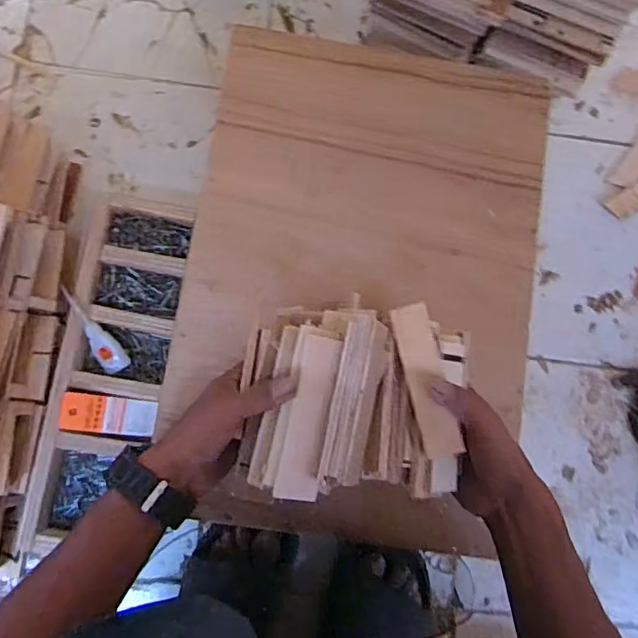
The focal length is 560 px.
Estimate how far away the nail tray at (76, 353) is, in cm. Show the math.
Endpoints: (107, 203), (28, 552)
Actual span ≈ 40.4 cm
Span in pixels = sqrt((107 - 28)^2 + (552 - 203)^2) = 358 px
Distance from the camera = focal length * actual span / span in pixels = 560 * 40.4 / 358 = 63.2 cm
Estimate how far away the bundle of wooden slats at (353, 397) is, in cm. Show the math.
Endpoints: (240, 383), (466, 383)
Actual span ≈ 17.6 cm
Span in pixels = 466 - 240 = 226 px
Distance from the camera = focal length * actual span / span in pixels = 560 * 17.6 / 226 = 43.6 cm
